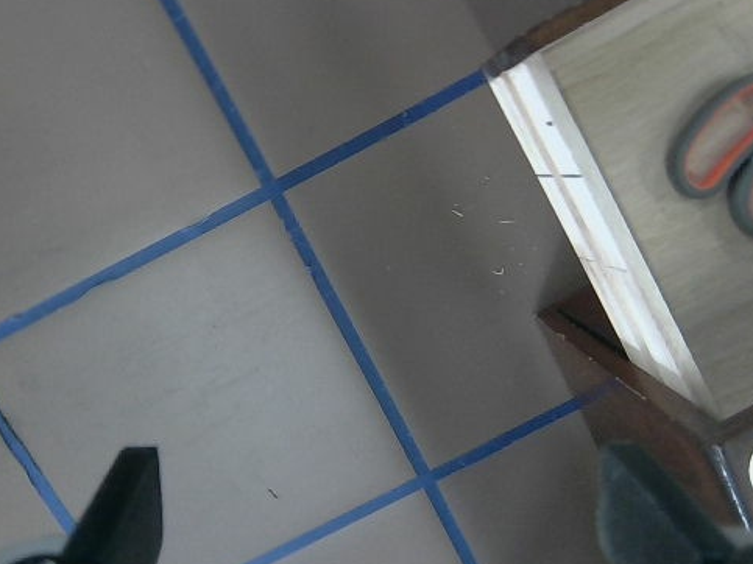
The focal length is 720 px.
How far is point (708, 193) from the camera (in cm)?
36.8
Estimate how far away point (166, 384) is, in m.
0.50
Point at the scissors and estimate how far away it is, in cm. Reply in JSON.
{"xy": [745, 142], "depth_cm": 36.5}
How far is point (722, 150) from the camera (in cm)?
36.9
